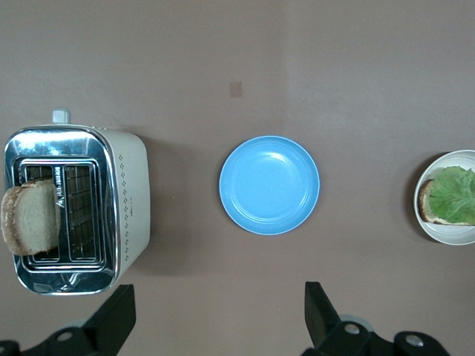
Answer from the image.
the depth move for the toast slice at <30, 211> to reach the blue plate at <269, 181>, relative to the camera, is farther
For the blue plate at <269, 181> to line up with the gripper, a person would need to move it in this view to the left.
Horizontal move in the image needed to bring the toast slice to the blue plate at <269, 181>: right.
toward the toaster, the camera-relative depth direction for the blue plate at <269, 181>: closer
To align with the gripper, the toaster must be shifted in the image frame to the right.
